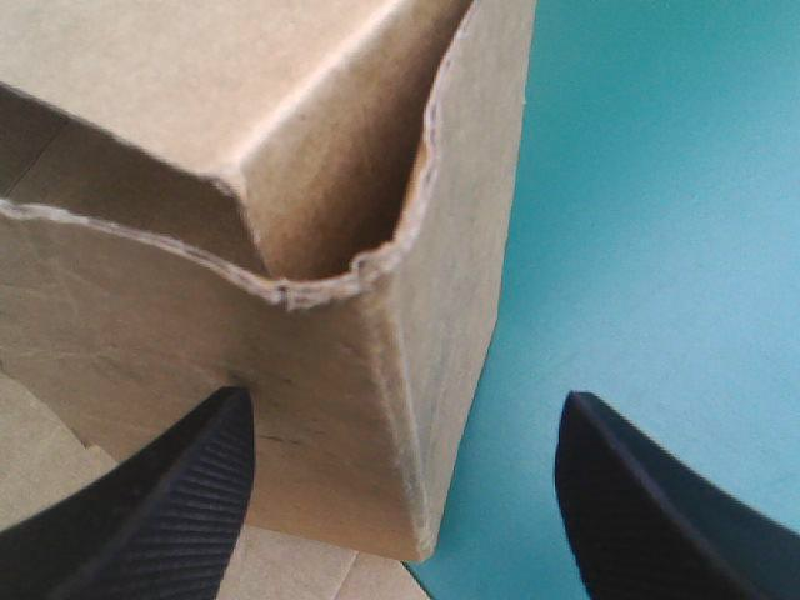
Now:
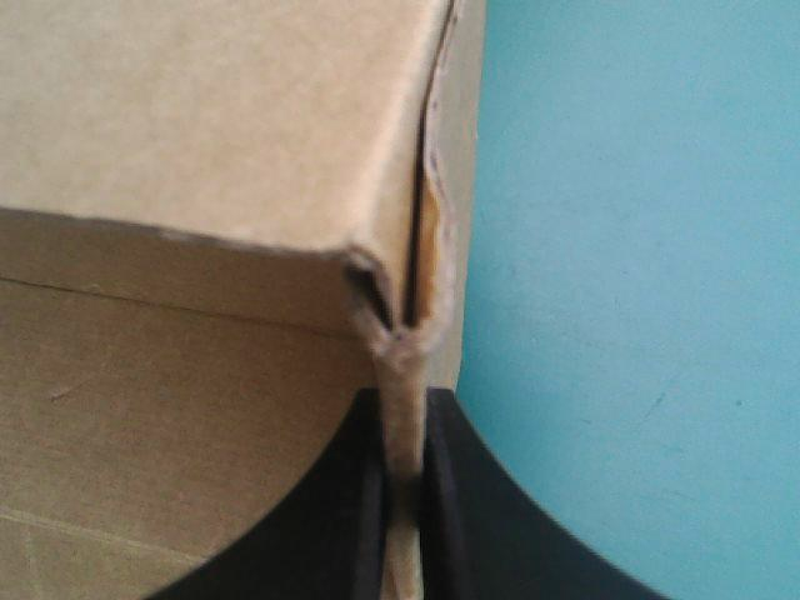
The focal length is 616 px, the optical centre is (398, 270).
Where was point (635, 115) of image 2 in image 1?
out of view
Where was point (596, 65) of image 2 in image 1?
[794, 259]
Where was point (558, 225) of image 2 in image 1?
[680, 446]
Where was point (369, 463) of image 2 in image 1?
on the gripper
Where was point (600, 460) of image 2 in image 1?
out of view
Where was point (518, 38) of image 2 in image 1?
[697, 192]
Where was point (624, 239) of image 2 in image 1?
[769, 502]
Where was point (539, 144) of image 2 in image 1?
[686, 330]
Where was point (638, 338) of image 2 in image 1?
out of view
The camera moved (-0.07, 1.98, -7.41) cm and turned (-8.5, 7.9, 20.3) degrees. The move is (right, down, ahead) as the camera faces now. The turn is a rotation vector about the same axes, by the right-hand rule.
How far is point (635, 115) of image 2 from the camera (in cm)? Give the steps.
Same point in image 1: out of view, so can't triangulate
Estimated depth ≈ 33.4 cm
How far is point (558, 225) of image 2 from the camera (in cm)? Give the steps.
Same point in image 1: (680, 446)
Lens distortion: small
With the camera's turn undone = (680, 446) rotated by (8.5, -7.9, -20.3) degrees = (604, 260)
Parallax in x = 604 - 558 = 46 px
Pixels from centre = 604 - 398 = 206 px
Depth = (focal length × move right - pixels from centre × move ahead) / parallax = (616 × (-0.07) - 206 × (-7.41)) / 46 = (-43.12 - (-1526.46)) / 46 = 1483.34 / 46 = 32.2 cm
